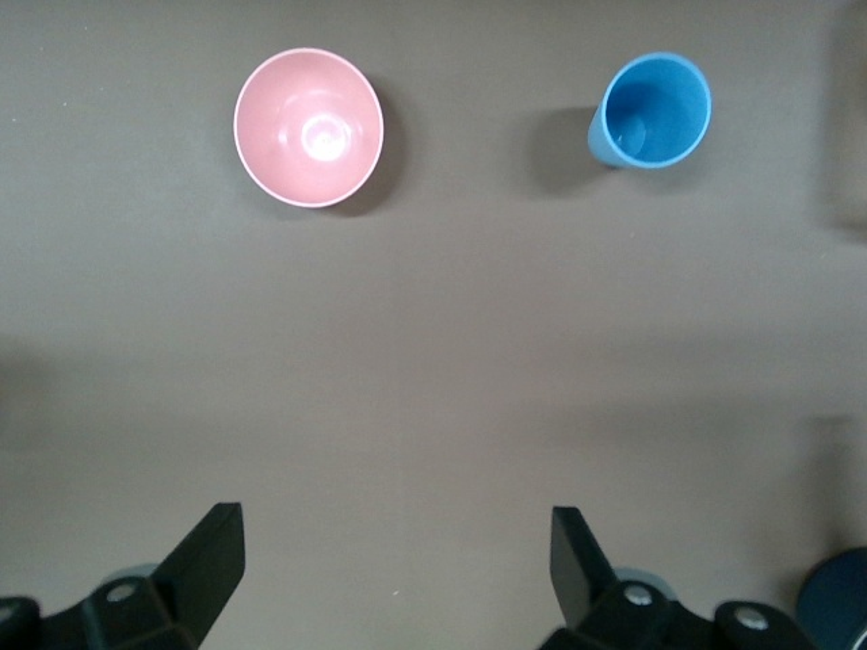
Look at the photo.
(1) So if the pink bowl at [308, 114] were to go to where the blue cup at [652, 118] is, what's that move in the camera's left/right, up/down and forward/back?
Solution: 32.2 cm right, 1.2 cm down, 2.2 cm back.
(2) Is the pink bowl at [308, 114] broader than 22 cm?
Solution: No.
